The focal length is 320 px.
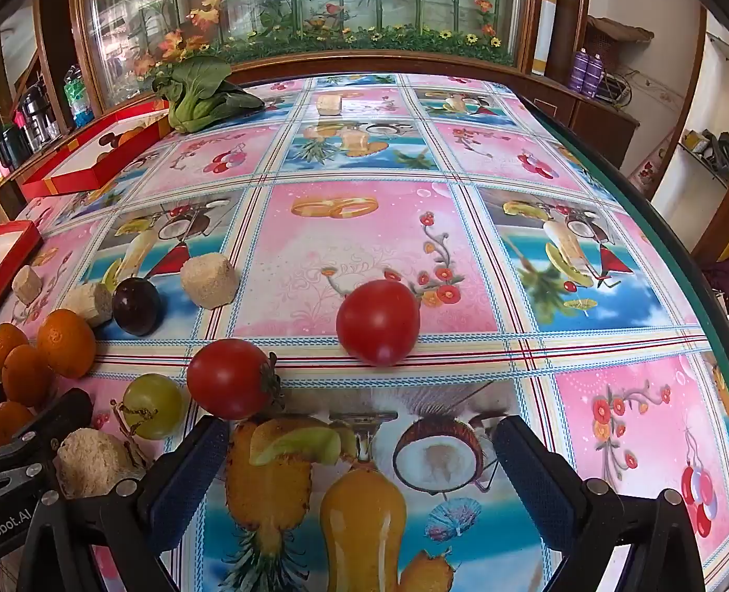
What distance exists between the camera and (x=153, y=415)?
88 mm

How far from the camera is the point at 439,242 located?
0.178 meters

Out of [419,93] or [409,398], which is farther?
[419,93]

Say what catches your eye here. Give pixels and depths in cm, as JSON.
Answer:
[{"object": "green grape", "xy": [153, 406], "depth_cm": 8.9}]

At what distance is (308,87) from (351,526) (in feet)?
1.763

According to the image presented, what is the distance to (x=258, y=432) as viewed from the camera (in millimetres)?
108

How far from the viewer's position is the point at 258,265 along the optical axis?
166mm

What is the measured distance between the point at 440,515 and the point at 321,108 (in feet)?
1.243

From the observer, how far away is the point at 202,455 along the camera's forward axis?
7.9 centimetres

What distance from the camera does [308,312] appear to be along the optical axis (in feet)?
0.478

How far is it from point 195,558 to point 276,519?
37 mm

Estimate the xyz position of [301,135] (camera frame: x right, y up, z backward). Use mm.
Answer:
(-60, 160, -286)

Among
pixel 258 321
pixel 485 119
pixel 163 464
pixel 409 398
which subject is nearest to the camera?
pixel 163 464

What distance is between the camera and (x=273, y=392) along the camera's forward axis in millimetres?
105

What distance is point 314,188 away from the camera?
8.40 inches

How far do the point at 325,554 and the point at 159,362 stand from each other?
111 mm

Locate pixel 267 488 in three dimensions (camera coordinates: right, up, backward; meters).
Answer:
(-0.034, -0.067, -0.094)

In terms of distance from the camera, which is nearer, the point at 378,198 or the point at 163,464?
the point at 163,464
